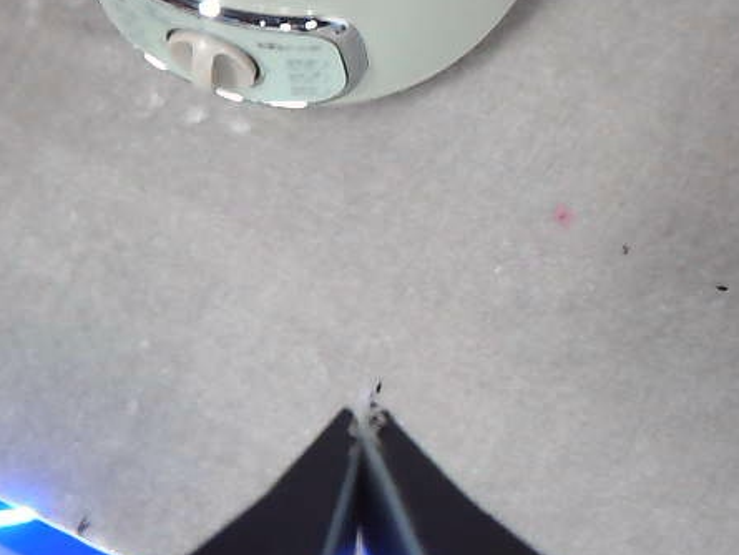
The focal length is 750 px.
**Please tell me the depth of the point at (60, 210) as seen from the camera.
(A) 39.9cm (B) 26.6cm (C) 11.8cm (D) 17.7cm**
(A) 39.9cm

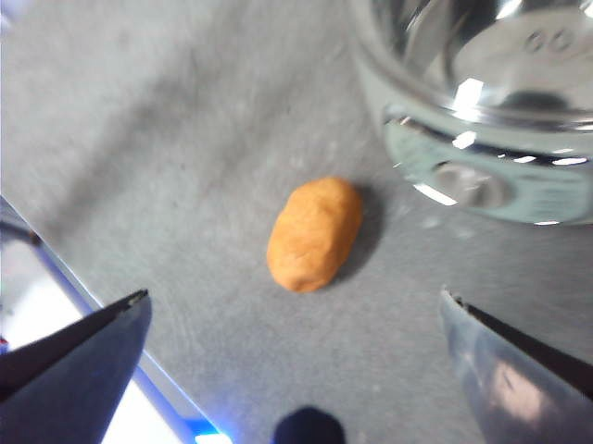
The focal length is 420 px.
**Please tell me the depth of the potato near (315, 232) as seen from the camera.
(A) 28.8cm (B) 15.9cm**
(A) 28.8cm

